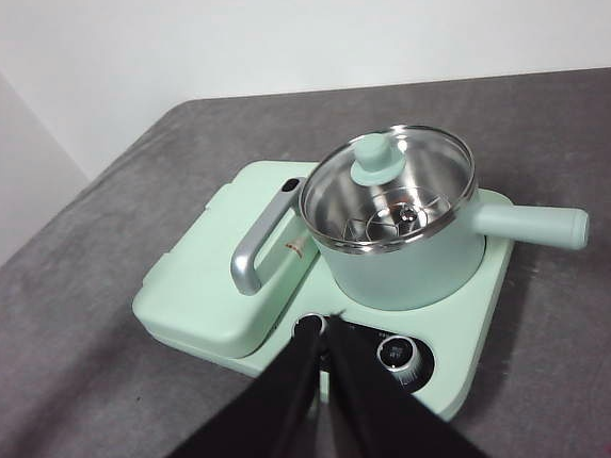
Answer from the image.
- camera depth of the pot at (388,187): 0.415m
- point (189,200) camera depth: 0.789m
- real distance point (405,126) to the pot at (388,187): 0.073m
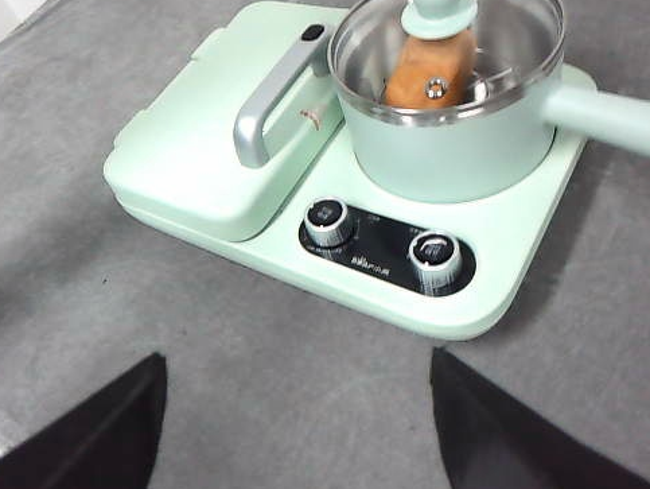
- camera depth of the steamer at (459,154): 0.401m
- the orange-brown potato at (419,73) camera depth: 0.417m
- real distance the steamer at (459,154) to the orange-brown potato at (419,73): 0.064m
